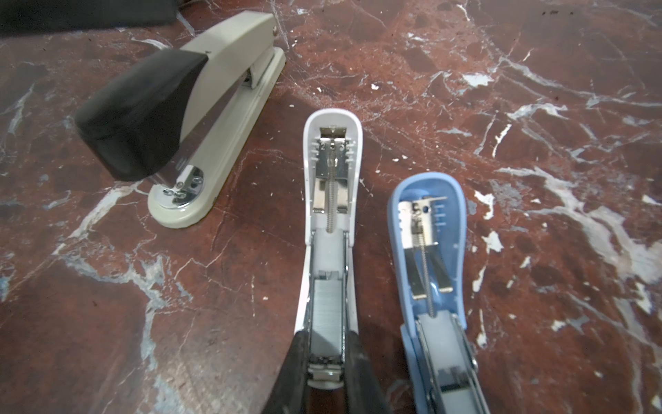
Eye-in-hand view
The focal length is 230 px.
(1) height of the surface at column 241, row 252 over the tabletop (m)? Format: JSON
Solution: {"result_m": 0.000}
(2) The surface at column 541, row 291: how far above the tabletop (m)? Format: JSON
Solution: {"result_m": 0.000}
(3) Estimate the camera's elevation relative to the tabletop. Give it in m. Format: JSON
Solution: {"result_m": 0.120}
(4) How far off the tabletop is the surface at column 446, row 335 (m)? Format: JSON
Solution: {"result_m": 0.015}
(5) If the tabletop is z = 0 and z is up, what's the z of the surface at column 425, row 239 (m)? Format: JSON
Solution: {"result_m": 0.027}
